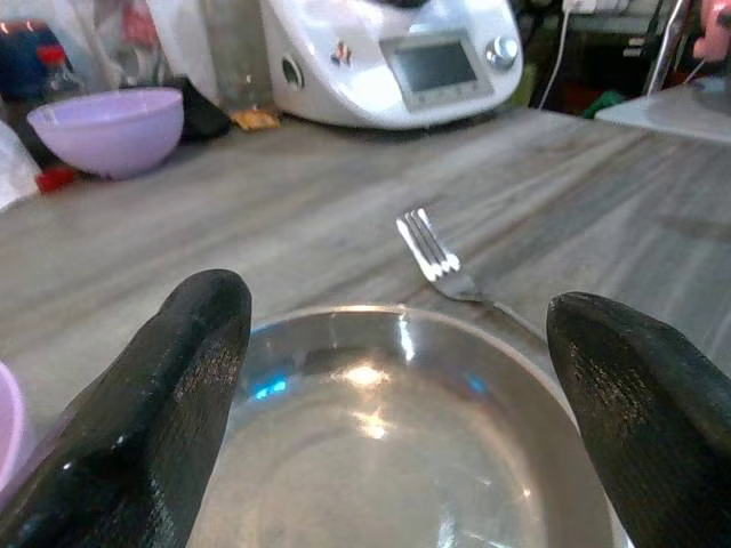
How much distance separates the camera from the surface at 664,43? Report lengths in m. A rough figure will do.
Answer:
The surface at 664,43 sits about 0.65 m away.
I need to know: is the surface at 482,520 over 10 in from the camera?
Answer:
no
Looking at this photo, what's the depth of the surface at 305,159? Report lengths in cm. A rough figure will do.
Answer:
Close to 48 cm.
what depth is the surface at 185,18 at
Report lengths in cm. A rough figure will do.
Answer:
It's 55 cm away.
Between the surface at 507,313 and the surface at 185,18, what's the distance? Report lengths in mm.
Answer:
About 526 mm.
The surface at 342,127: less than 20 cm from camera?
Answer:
no
